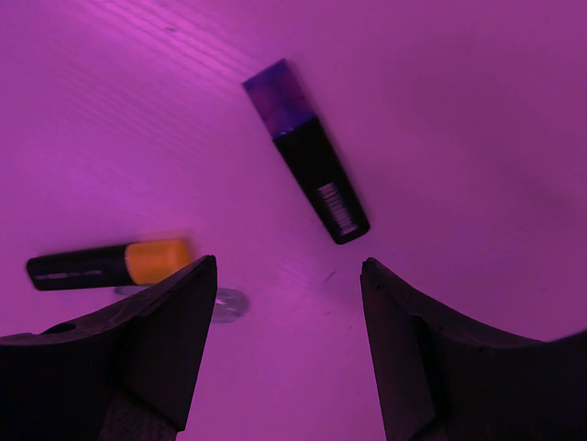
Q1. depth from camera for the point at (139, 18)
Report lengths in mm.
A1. 181 millimetres

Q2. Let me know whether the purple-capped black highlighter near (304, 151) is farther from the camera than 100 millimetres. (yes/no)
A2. yes

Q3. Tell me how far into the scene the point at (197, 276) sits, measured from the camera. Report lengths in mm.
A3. 122 millimetres

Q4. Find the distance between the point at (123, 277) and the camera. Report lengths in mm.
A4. 220 millimetres

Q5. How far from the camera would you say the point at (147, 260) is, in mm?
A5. 215 millimetres

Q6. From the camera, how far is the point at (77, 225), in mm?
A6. 226 millimetres

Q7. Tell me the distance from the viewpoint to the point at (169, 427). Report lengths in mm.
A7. 98 millimetres

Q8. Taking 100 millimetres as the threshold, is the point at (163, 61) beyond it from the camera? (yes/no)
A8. yes

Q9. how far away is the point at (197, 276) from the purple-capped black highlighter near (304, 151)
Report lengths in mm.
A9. 95 millimetres

